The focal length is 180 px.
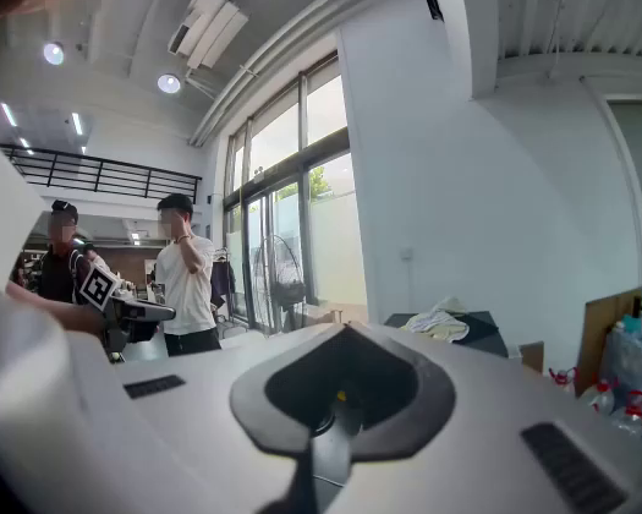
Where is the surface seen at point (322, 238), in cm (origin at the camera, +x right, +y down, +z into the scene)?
(1.2, -23.3, 227.3)

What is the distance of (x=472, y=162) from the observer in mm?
940

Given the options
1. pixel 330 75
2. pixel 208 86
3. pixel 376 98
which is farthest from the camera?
pixel 208 86

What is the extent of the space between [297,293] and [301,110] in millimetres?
2703

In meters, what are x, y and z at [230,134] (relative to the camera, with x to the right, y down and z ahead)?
(-2.304, -2.900, 3.748)

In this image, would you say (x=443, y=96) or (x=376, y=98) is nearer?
(x=443, y=96)

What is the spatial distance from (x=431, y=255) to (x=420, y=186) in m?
0.535

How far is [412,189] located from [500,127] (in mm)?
851

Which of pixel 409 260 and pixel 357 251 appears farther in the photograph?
pixel 357 251

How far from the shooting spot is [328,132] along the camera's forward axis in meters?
2.106

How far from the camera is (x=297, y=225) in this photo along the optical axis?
2.508 meters

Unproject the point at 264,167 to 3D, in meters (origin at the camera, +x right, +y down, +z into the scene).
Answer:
(-1.001, -1.513, 2.911)

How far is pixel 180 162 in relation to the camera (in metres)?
3.892

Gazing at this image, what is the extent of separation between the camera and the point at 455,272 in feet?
3.622

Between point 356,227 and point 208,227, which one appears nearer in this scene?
point 356,227

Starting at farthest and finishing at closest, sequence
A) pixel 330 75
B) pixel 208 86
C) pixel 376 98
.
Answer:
pixel 208 86, pixel 330 75, pixel 376 98

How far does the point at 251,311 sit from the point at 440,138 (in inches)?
146.16

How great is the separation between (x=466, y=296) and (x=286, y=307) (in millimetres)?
1252

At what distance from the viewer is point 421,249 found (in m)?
1.255

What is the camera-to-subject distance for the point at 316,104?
2.245m

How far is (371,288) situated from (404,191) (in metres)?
0.857

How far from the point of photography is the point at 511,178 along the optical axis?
30.82 inches

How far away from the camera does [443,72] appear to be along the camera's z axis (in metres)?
0.899
